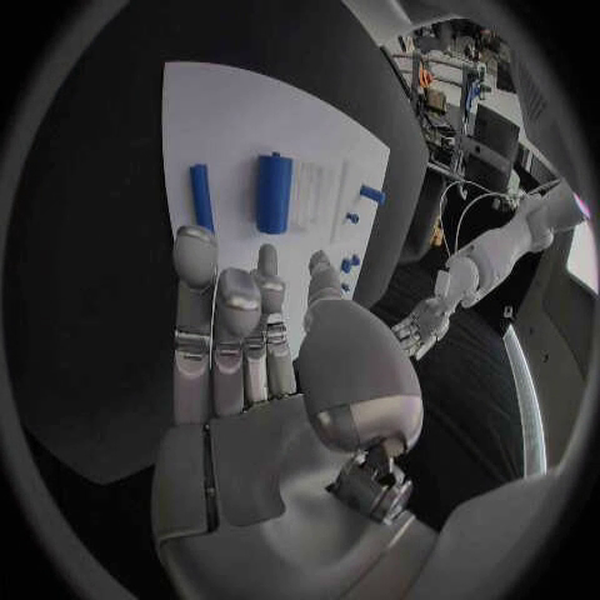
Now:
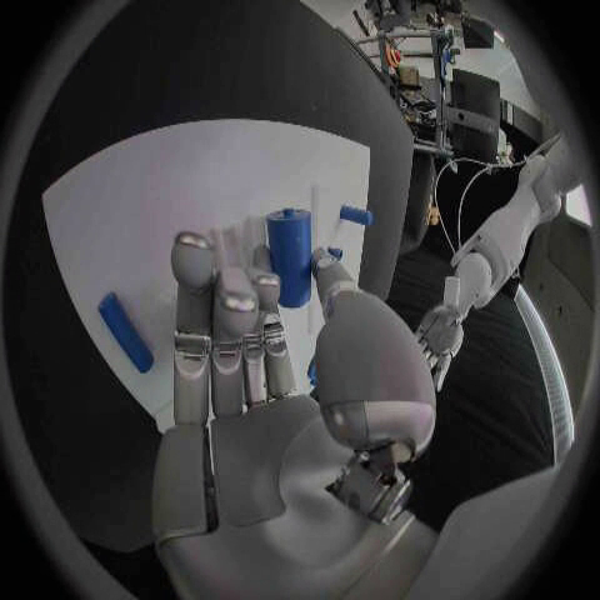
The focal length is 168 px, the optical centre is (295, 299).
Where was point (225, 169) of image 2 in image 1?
[294, 124]
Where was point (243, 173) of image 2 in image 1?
[304, 131]
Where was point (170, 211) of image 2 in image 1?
[255, 133]
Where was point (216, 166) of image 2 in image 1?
[290, 119]
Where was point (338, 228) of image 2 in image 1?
[356, 201]
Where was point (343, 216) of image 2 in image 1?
[362, 193]
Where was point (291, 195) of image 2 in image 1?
[330, 161]
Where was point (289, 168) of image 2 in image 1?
[332, 141]
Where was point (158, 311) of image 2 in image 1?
[224, 201]
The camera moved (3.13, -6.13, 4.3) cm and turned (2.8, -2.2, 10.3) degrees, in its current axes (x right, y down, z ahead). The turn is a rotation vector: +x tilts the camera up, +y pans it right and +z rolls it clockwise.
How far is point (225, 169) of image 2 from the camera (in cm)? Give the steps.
Same point in image 1: (294, 124)
Lens distortion: too large to triangulate
Depth by eye ~ 10.5 cm
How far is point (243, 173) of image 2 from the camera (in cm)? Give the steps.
Same point in image 1: (304, 131)
Lens distortion: too large to triangulate
Depth by eye ~ 11.6 cm
